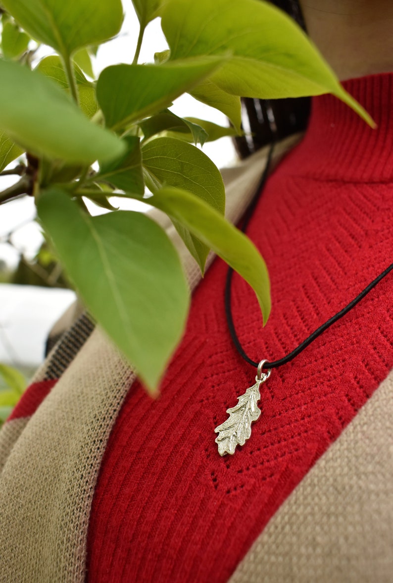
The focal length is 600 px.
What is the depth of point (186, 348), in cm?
25.0
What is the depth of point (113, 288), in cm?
10.9
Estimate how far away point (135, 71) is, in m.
0.116
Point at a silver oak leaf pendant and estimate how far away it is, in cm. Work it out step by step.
Location: (241, 417)
Endpoints: (221, 454), (265, 361)
Size in pixels = √((265 - 221)² + (454 - 361)²) = 103 px
Actual size ≈ 3.5 cm
Depth = focal length · actual size / size in pixels = 600 · 3.5 / 103 = 20.4 cm
